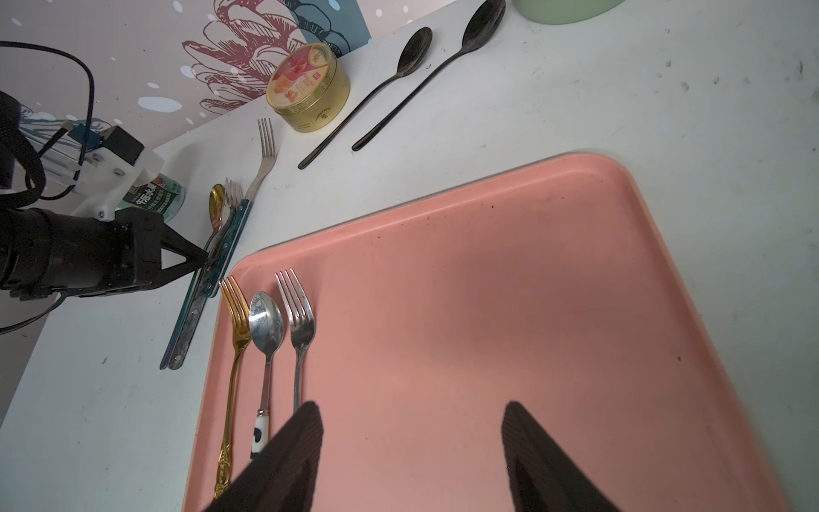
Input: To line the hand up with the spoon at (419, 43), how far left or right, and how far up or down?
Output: right by 8mm, up by 142mm
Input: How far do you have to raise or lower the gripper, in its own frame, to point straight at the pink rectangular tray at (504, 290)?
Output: down by 31mm
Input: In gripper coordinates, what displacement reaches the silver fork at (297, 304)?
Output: left by 109mm, down by 74mm, forward by 160mm
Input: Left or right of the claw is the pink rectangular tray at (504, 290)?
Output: right
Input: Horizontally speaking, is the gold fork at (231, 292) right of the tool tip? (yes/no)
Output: no
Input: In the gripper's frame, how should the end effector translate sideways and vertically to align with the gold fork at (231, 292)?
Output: left by 182mm, down by 75mm
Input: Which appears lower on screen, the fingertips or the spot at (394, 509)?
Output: the spot at (394, 509)
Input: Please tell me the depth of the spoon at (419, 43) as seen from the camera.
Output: 331mm
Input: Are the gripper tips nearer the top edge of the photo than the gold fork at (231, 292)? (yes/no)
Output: no
